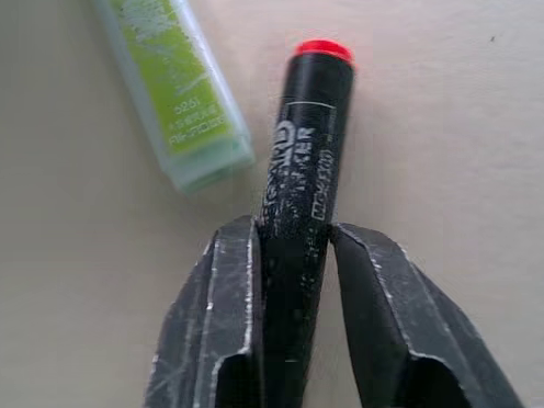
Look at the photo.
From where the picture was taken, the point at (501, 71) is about 127 millimeters away.
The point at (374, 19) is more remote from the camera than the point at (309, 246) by 33 millimeters.
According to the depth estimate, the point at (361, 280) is 79 millimeters from the camera.
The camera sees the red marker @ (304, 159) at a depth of 101 millimeters.
